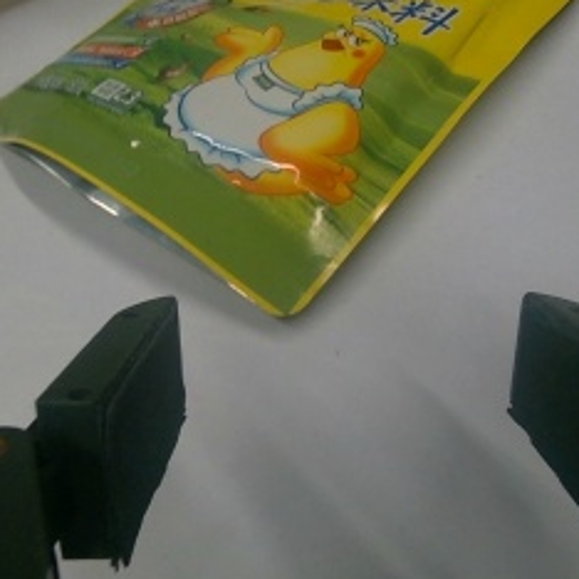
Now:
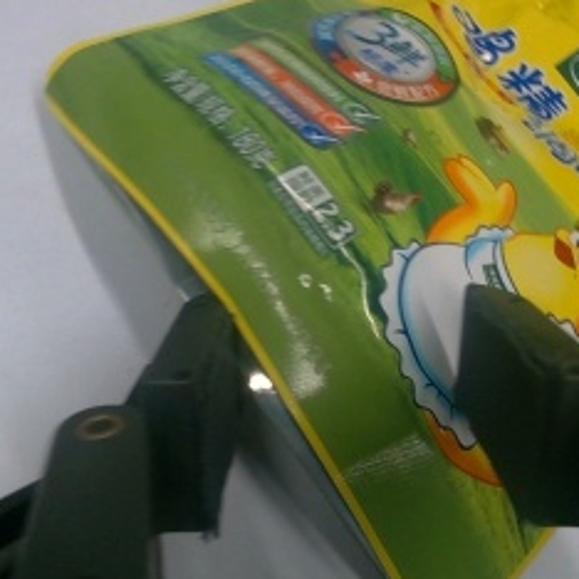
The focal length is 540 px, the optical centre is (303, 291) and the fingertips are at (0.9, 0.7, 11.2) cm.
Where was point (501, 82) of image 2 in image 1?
out of view
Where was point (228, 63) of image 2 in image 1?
[69, 58]
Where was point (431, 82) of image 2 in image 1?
[206, 4]
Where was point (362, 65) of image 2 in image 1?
[154, 17]
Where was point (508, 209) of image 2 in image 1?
[274, 40]
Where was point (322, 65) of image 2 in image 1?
[126, 30]
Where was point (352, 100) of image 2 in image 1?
[145, 36]
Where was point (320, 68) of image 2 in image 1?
[125, 32]
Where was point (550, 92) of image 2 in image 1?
out of view
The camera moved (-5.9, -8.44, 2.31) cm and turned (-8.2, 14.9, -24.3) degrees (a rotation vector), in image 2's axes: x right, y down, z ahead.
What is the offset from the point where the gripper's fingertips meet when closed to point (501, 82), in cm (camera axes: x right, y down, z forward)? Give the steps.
In image 1: out of view, so can't triangulate
Depth: about 16.2 cm
Right of the camera = (x - centre x) * depth / focal length = (501 - 303) * 16.2 / 540 = 5.9 cm
Down from the camera = (y - centre y) * depth / focal length = (82 - 291) * 16.2 / 540 = -6.3 cm
From the fingertips = (right, down, depth) - fingertips = (5.9, -6.3, 16.2) - (0.9, 0.7, 11.2) = (5.0, -7.0, 5.0) cm
If I closed now, would that point be between the fingertips? no
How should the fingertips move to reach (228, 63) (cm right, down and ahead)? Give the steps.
In image 1: (69, 58)
Lens distortion: small
With the camera's turn undone = (69, 58) rotated by (8.2, -14.9, 24.3) degrees = (22, -213)
Disparity in y = -213 - 63 = -276 px
Pixels from centre = -213 - 291 = -504 px
Depth = (focal length * move down - pixels from centre * move ahead) / disparity = (540 * (-8.44) - (-504) * 2.31) / (-276) = (-4557.6 - (-1164.24)) / (-276) = -3393.36 / (-276) = 12.3 cm
Right of the camera = (x - centre x) * depth / focal length = (228 - 303) * 12.3 / 540 = -1.7 cm
Down from the camera = (y - centre y) * depth / focal length = (63 - 291) * 12.3 / 540 = -5.2 cm
From the fingertips = (right, down, depth) - fingertips = (-1.7, -5.2, 12.3) - (0.9, 0.7, 11.2) = (-2.6, -5.9, 1.1) cm
If I closed now, would that point be between the fingertips? no
